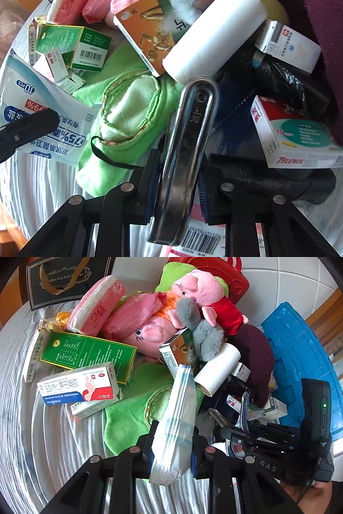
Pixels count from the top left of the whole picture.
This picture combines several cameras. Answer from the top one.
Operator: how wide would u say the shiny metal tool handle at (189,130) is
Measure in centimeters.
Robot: about 2.1 cm
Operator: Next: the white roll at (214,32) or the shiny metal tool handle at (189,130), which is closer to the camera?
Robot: the shiny metal tool handle
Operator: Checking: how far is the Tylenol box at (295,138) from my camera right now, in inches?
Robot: about 4.3 in
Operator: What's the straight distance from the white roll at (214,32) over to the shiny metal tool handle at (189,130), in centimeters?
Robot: about 8.5 cm
